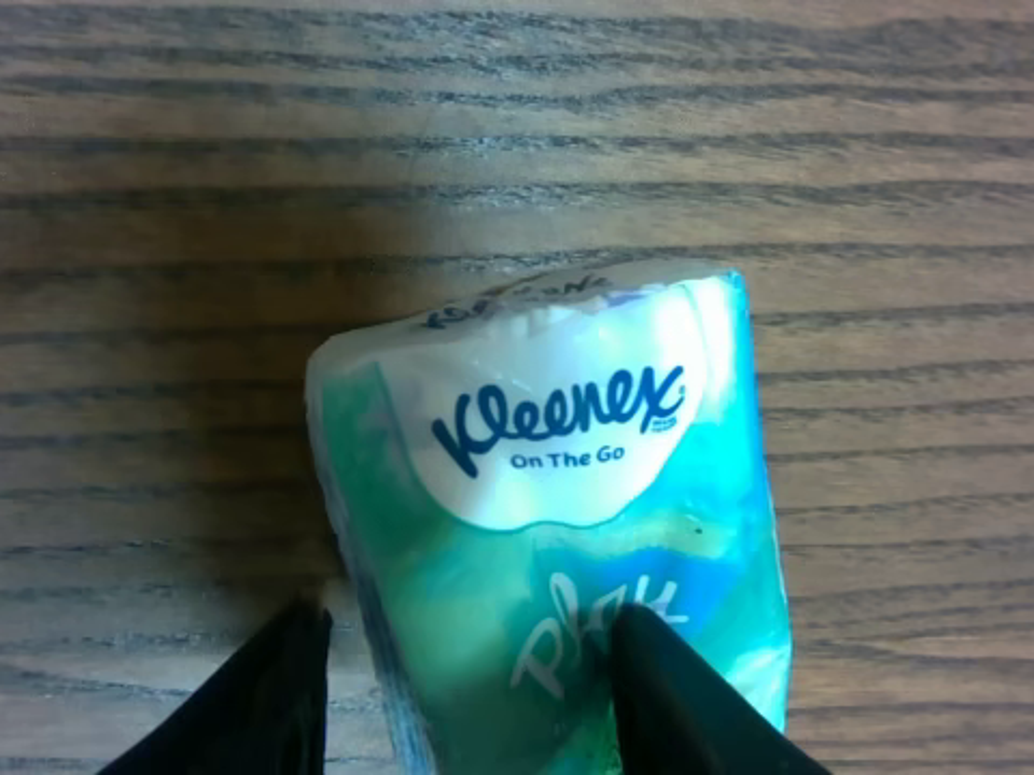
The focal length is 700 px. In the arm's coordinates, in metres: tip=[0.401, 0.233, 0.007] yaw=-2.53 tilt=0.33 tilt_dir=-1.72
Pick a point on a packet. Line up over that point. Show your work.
Packet: at (535, 433)
Where the gripper would land: (487, 641)
Error right in the picture ≈ 0.002 m
Error up in the picture ≈ 0.033 m
Picture right, in the arm's axes = (cos(yaw), sin(yaw)) = (cos(-2.53), sin(-2.53)) = (-0.819, -0.574)
Picture up, in the arm's axes = (-sin(yaw), cos(yaw)) = (0.574, -0.819)
Move = error right · picture right + error up · picture up = 0.002 · (-0.819, -0.574) + 0.033 · (0.574, -0.819) = (0.017, -0.028) m
Goal = tip + move = (0.401, 0.233) + (0.017, -0.028) = (0.418, 0.205) m
Length of the move = √(0.017² + (-0.028)²) = 0.033 m
Lined up before moving (within 0.02 m)? 0.033 ≥ 0.02, so no
